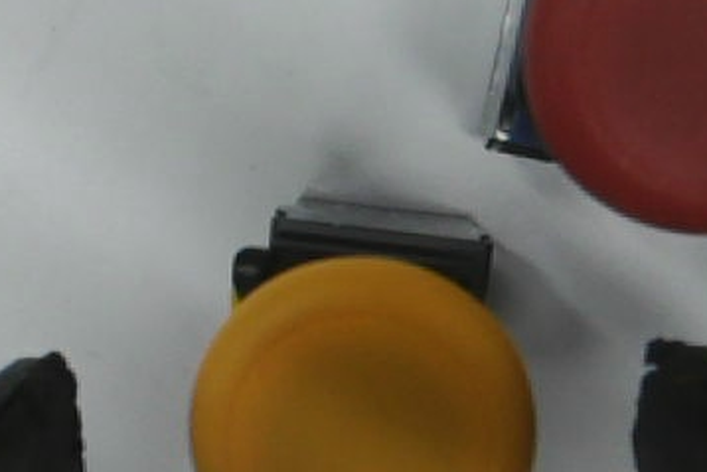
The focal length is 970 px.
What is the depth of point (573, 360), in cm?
18.1
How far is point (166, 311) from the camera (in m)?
0.182
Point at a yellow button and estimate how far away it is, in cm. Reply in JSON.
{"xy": [366, 415], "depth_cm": 10.5}
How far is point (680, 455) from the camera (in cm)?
11.1
